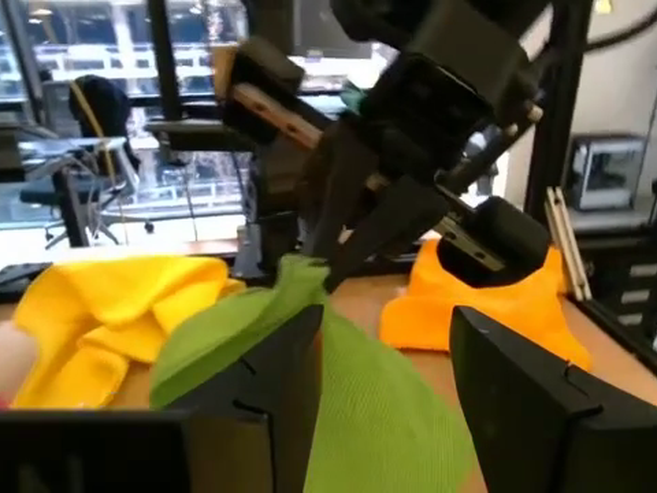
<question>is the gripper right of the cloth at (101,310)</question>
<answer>yes</answer>
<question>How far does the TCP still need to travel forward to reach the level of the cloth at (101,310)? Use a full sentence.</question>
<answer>The forward distance from the fingertips along the approach axis to the cloth at (101,310) is 12.0 inches.</answer>
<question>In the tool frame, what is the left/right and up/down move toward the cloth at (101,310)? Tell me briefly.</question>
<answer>It's 10.4 inches to the left and 6.1 inches down.</answer>
